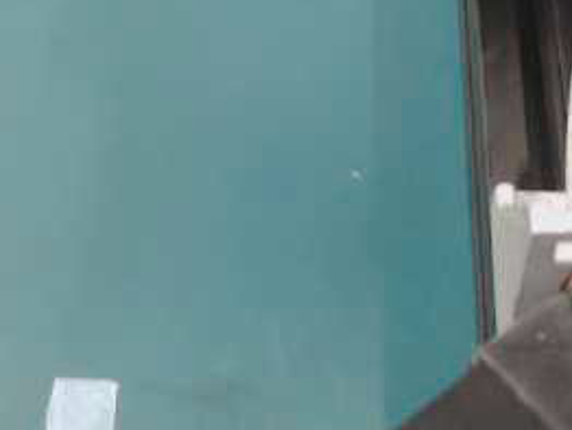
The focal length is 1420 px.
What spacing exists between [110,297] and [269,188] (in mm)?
35

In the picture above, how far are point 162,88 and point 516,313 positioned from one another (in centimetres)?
10.7

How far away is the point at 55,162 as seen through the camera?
0.256 metres

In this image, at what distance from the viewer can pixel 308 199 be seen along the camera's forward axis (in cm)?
25.0

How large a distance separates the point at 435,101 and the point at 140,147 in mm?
55

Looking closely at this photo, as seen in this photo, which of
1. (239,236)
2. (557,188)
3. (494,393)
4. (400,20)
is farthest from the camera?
(400,20)

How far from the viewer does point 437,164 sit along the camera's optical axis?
0.838 ft

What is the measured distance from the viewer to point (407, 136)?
10.25 inches

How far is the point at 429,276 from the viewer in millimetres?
239

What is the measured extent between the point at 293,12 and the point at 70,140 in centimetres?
5.3

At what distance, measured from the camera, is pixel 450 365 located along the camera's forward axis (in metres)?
0.227

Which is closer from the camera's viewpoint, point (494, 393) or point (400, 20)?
point (494, 393)

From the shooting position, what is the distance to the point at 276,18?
28.0cm

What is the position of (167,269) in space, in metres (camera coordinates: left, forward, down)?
(0.020, 0.240, 0.009)

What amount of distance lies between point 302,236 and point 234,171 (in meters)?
0.019

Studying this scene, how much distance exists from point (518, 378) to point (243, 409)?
109mm

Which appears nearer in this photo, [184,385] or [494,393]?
[494,393]

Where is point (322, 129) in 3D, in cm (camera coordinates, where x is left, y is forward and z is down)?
(-0.7, 26.1, -1.6)

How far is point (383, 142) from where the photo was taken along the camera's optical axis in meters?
0.259

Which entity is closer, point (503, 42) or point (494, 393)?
point (494, 393)

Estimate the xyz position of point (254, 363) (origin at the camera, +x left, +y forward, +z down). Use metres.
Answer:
(0.005, 0.228, 0.024)

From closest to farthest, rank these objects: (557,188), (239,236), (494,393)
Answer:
(494,393) < (557,188) < (239,236)

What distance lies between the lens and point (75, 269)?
0.240 m
